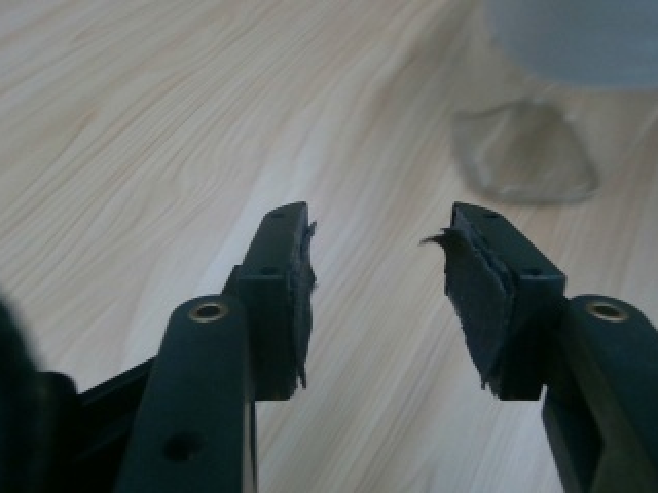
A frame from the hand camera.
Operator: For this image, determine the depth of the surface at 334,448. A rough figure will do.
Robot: About 6 inches
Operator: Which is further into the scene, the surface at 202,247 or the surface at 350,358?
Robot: The surface at 202,247
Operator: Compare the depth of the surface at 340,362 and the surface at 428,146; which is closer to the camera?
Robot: The surface at 340,362
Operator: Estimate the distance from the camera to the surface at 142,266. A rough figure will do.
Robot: About 8 inches
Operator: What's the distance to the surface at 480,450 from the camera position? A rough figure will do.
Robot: About 6 inches
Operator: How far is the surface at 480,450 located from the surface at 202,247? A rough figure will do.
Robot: About 5 inches
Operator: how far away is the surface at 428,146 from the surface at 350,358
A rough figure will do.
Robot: About 5 inches
